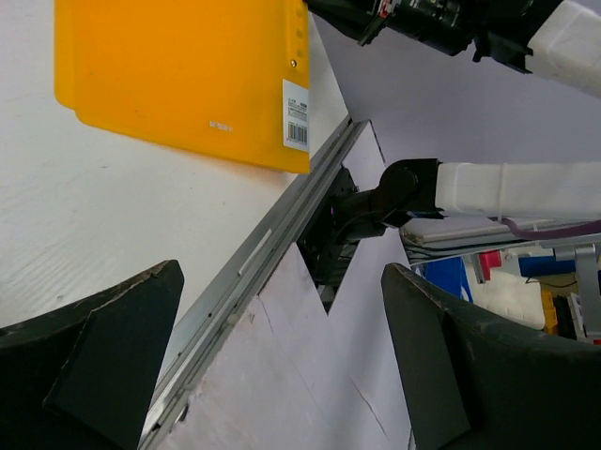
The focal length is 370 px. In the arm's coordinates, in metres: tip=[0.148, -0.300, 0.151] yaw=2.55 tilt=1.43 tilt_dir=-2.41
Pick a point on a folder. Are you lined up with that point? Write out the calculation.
Folder: pixel (179, 76)
Going straight down, the gripper lands at: (90, 303)
Error right in the picture ~ 0.025 m
Error up in the picture ~ 0.190 m
Picture right, in the arm's axes = (cos(yaw), sin(yaw)) = (cos(2.55), sin(2.55)) = (-0.830, 0.558)
Picture up, in the arm's axes = (-sin(yaw), cos(yaw)) = (-0.558, -0.830)
Move = error right * picture right + error up * picture up = 0.025 * (-0.830, 0.558) + 0.190 * (-0.558, -0.830) = (-0.127, -0.144) m
New position = tip + move = (0.148, -0.300) + (-0.127, -0.144) = (0.021, -0.444) m
Distance to move = sqrt((-0.127)**2 + (-0.144)**2) = 0.192 m
Lined up (within 0.02 m)? 0.192 >= 0.02, so no
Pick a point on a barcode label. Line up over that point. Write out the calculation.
Barcode label: pixel (296, 112)
Going straight down, the gripper lands at: (90, 303)
Error right in the picture ~ 0.166 m
Error up in the picture ~ 0.243 m
Picture right, in the arm's axes = (cos(yaw), sin(yaw)) = (cos(2.55), sin(2.55)) = (-0.830, 0.558)
Picture up, in the arm's axes = (-sin(yaw), cos(yaw)) = (-0.558, -0.830)
Move = error right * picture right + error up * picture up = 0.166 * (-0.830, 0.558) + 0.243 * (-0.558, -0.830) = (-0.273, -0.109) m
New position = tip + move = (0.148, -0.300) + (-0.273, -0.109) = (-0.125, -0.409) m
Distance to move = sqrt((-0.273)**2 + (-0.109)**2) = 0.294 m
Lined up before the move (within 0.02 m)? 0.294 >= 0.02, so no
